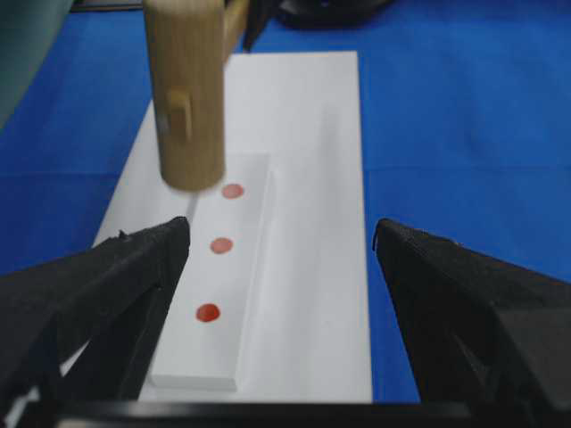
Query: Point (x=35, y=268) is how far from the camera?
A: 114 mm
B: 261 mm
C: 396 mm
D: 172 mm
Result: A
Query: Judging by depth only, is point (x=516, y=396) nearer to the viewer than point (x=470, y=132)?
A: No
B: Yes
Result: B
Query: Looking at this photo, what's the depth of point (x=23, y=54)?
A: 665 mm
B: 1316 mm
Result: A
Query: What's the camera's distance to point (x=128, y=103)?
A: 305 mm
B: 624 mm
Result: B
Query: closer one? point (x=323, y=136) / point (x=58, y=276)
A: point (x=58, y=276)
B: point (x=323, y=136)
Result: A
Query: Point (x=470, y=132) from point (x=516, y=396), distance?
A: 506 mm
B: 786 mm
Result: A
Query: How far is point (x=35, y=268) from point (x=128, y=103)?
A: 335 mm
B: 539 mm
Result: B
